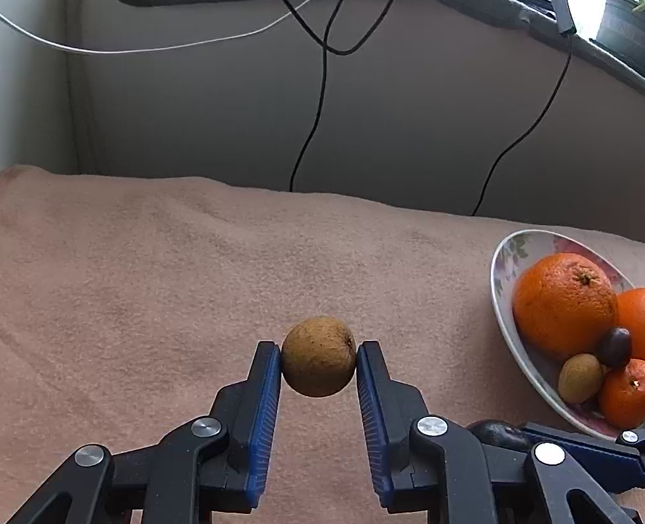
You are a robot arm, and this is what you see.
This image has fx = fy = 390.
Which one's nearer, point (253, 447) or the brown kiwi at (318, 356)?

point (253, 447)

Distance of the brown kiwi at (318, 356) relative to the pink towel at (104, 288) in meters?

0.143

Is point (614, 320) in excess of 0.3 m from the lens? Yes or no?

No

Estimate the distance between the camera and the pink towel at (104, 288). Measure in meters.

0.190

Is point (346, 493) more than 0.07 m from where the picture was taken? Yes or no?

Yes

